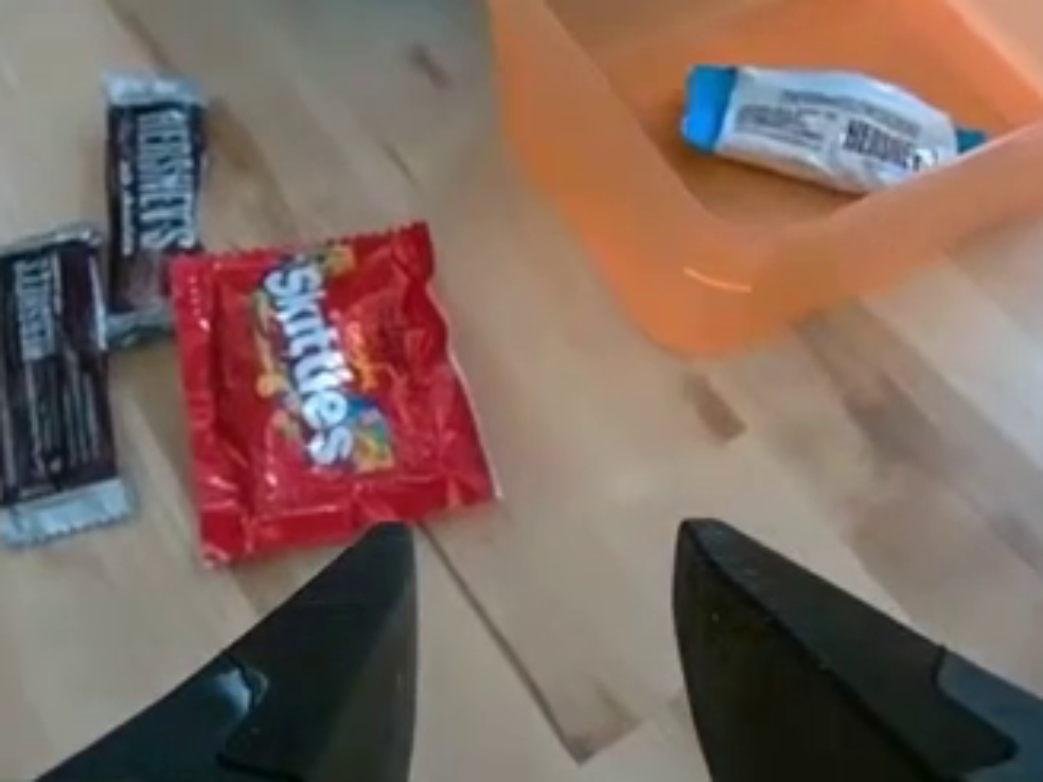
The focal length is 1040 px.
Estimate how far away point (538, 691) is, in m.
0.236
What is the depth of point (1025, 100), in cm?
33.1
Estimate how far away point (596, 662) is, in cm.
23.9
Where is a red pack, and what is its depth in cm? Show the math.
Position in the image: (335, 433)
Endpoints: (189, 411), (460, 374)
Apparent span = sqrt((460 - 189)**2 + (411 - 374)**2) = 274 px
Actual span ~ 6.8 cm
Depth = focal length * actual span / apparent span = 1040 * 6.8 / 274 = 25.8 cm
